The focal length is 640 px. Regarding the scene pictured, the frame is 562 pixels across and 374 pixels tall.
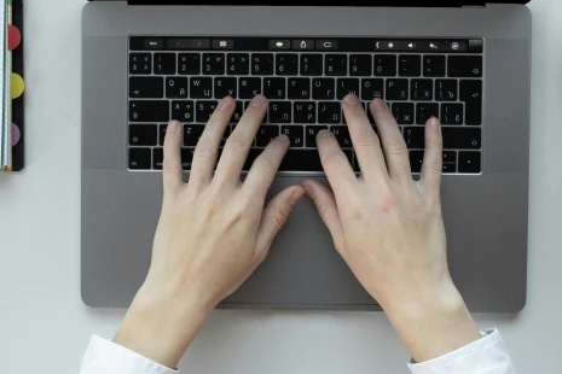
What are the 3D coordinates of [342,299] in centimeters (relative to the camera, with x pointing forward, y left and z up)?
(73, -7, -13)

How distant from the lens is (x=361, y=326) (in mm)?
757

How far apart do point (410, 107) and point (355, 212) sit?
0.47ft

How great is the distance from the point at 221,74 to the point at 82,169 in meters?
0.19

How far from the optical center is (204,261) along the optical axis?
687 millimetres

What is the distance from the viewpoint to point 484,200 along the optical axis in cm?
73

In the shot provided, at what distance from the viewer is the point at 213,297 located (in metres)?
0.69

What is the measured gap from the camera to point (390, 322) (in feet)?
2.32

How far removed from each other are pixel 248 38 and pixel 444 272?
34 cm

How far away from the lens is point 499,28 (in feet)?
2.41

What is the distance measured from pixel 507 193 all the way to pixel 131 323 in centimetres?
44

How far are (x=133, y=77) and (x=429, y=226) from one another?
1.21 feet

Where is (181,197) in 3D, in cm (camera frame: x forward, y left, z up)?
(71, 11, -1)

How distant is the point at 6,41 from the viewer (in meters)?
0.77

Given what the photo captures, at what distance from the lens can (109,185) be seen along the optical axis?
0.73m

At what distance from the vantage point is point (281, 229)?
2.38ft

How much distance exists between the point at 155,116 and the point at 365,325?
0.35 m

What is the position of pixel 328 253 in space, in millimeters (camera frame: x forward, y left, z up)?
(728, -54, -77)
